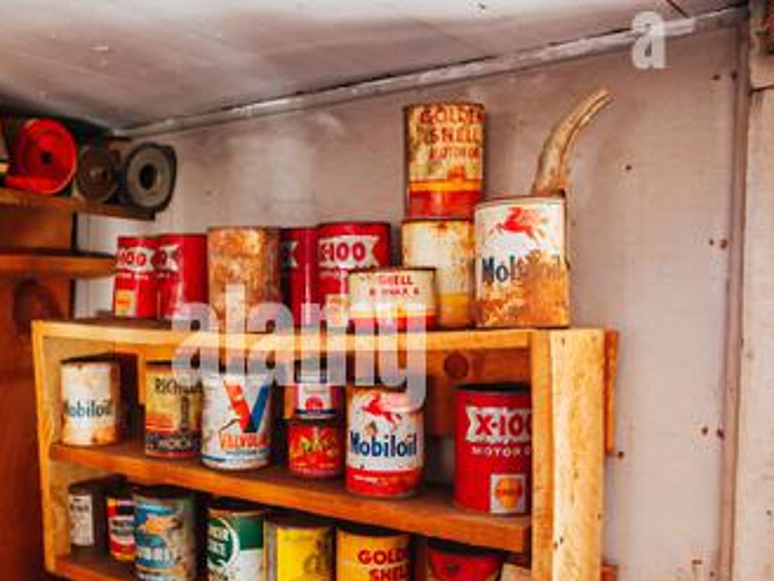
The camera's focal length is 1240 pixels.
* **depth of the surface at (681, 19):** 1.50 m
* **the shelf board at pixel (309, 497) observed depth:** 1.59 m
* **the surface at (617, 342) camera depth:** 1.57 m
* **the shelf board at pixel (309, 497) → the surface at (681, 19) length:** 0.75 m
